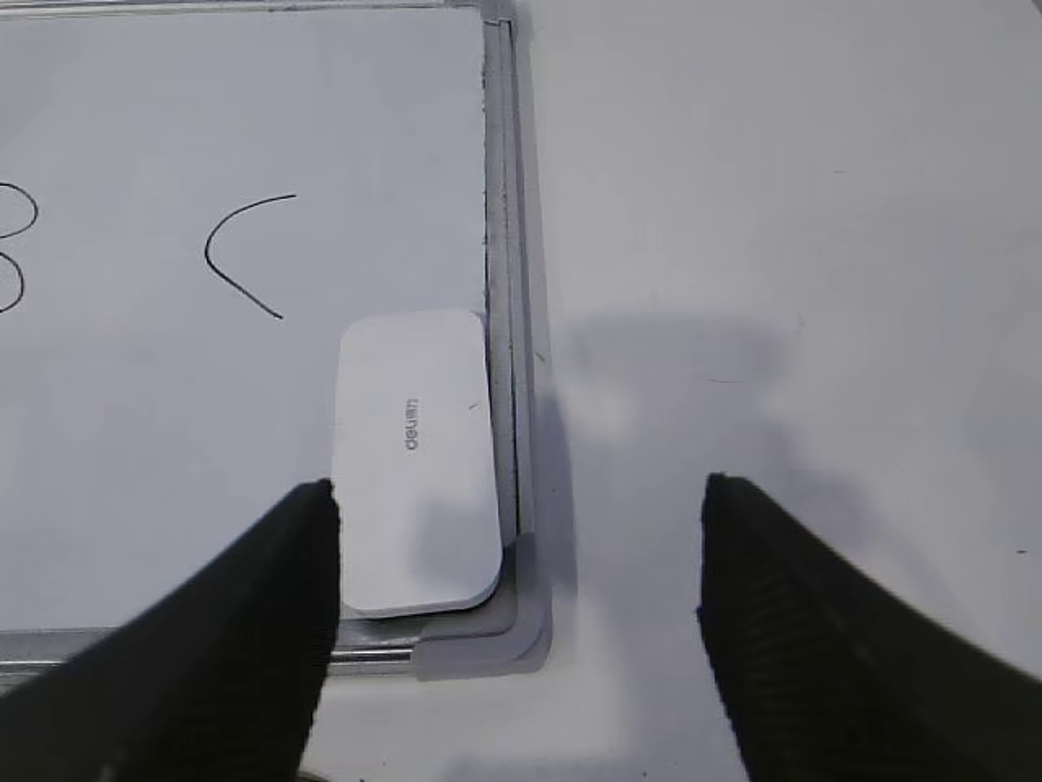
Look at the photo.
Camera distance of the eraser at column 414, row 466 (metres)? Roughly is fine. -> That's 0.29 m.
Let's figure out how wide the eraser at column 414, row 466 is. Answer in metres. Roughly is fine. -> The eraser at column 414, row 466: about 0.06 m.
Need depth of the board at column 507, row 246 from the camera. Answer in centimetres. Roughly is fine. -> The depth is 40 cm.
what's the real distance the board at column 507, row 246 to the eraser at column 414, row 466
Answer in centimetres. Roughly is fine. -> Just about 15 cm.
